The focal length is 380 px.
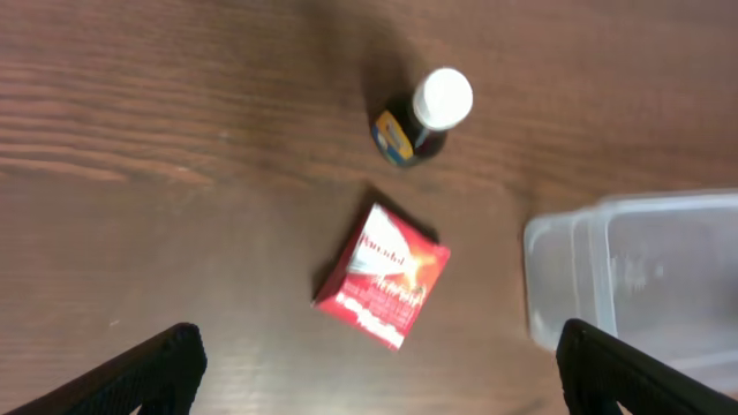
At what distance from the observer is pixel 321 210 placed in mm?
298

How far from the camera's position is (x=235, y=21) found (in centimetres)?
29.6

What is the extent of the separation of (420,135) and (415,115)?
1.6 centimetres

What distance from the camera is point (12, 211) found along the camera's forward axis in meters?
0.254

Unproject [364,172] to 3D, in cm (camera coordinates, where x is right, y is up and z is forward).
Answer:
(-0.6, 2.9, 30.8)

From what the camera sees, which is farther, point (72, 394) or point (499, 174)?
point (499, 174)

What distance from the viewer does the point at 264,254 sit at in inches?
11.28

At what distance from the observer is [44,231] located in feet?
0.843

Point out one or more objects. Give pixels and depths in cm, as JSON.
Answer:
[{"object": "red box", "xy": [383, 277], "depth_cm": 26.9}, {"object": "white cap", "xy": [421, 115], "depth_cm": 21.7}]

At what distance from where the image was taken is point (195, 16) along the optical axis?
11.38 inches

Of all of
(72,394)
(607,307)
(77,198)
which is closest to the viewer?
(72,394)

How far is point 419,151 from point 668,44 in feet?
1.111

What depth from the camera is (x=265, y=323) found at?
28.3cm

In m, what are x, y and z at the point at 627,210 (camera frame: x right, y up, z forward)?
(0.168, -0.002, 0.244)

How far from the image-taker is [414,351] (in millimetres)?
306

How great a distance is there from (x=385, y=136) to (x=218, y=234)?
14.5 centimetres

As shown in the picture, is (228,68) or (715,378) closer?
(228,68)
